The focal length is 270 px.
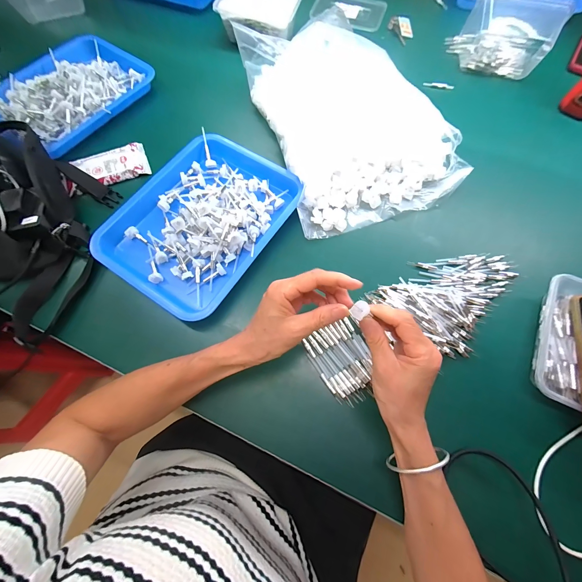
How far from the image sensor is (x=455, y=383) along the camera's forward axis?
378 mm

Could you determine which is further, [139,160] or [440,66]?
[440,66]

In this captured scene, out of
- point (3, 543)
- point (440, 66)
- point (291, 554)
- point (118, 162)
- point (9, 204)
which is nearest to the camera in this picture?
point (3, 543)

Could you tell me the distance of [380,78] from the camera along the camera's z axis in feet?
1.584

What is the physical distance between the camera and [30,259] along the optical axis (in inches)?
15.37

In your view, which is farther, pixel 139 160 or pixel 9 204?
pixel 139 160

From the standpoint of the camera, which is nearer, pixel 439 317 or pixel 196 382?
pixel 196 382

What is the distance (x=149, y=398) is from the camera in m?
0.286

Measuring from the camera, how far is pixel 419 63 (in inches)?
23.23

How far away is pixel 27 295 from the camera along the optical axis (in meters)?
0.370

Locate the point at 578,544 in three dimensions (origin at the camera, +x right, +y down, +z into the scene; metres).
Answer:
(0.305, 0.269, 0.283)

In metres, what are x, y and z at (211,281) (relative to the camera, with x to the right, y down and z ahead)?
(-0.116, -0.014, 0.388)

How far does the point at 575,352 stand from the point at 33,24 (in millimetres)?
1237

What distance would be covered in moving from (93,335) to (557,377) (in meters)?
0.618

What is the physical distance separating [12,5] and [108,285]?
31.08 inches

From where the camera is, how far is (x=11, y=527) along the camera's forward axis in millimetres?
178

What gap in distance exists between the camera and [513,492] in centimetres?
29.9

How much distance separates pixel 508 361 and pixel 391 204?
0.931ft

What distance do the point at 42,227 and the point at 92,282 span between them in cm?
10.7

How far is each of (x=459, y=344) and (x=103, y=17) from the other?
1.094m

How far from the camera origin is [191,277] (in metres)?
0.394

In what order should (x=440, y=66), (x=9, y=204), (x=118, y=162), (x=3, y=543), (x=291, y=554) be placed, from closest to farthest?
(x=3, y=543), (x=291, y=554), (x=9, y=204), (x=118, y=162), (x=440, y=66)

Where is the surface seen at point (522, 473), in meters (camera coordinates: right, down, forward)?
(0.275, 0.217, 0.318)
